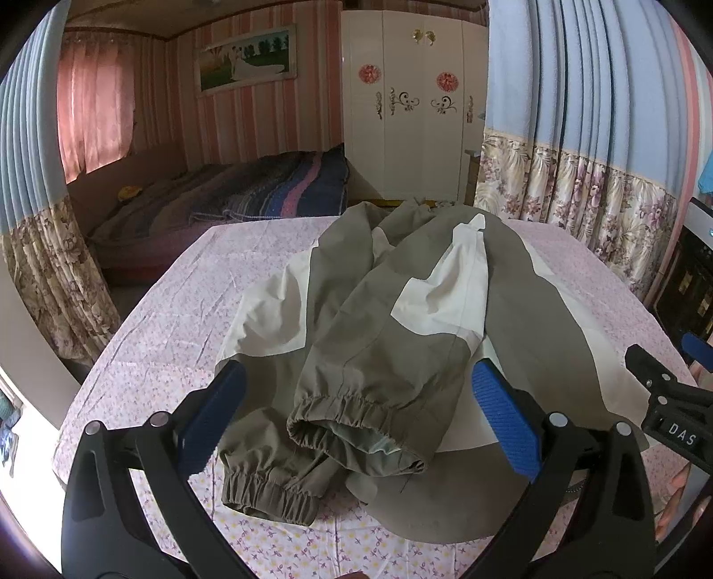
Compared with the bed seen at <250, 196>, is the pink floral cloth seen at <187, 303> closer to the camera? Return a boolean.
true
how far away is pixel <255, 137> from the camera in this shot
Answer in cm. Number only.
283.2
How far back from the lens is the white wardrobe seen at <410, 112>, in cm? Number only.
221.9
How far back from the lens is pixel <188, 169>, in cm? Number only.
292.6
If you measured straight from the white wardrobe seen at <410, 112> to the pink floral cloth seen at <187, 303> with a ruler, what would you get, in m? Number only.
2.607
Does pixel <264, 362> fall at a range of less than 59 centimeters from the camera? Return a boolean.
true
